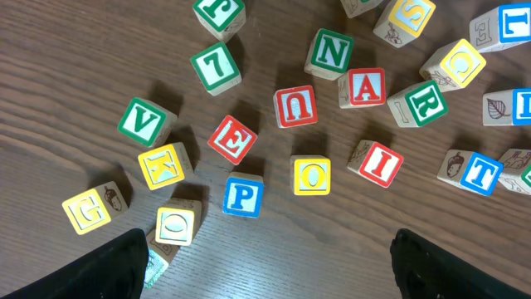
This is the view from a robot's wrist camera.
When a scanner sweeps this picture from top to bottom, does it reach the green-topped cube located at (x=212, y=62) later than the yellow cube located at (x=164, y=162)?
no

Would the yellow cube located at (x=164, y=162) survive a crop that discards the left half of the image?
no

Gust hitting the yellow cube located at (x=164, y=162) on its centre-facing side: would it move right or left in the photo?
left

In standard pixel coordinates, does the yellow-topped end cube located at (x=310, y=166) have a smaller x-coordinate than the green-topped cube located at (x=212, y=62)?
no

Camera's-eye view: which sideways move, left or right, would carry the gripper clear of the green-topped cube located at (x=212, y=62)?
right

